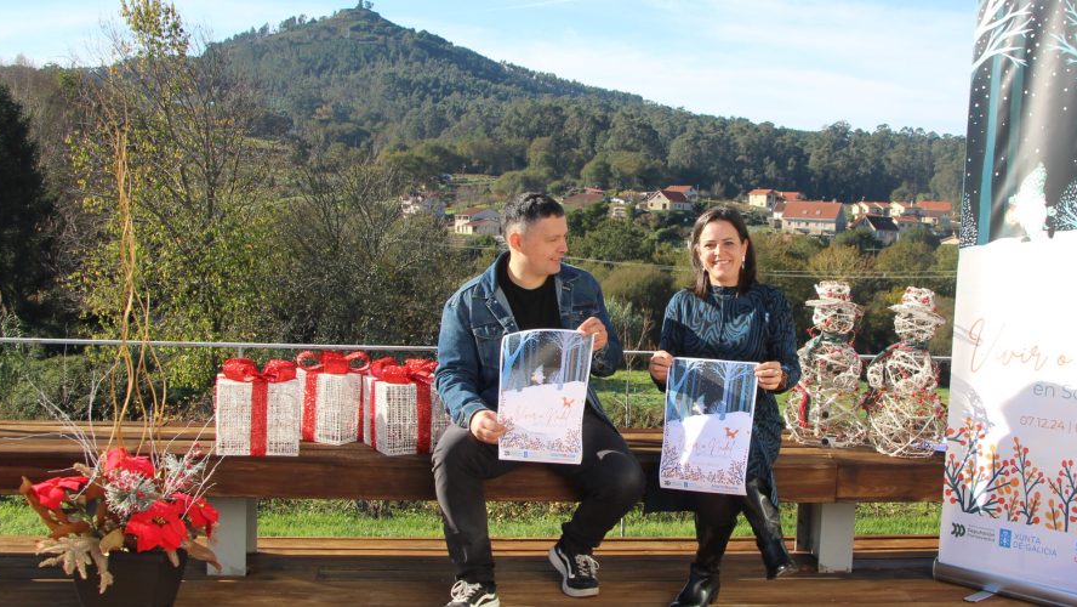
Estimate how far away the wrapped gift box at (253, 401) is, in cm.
285.5
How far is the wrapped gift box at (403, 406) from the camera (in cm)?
296.3
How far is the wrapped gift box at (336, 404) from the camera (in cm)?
305.3
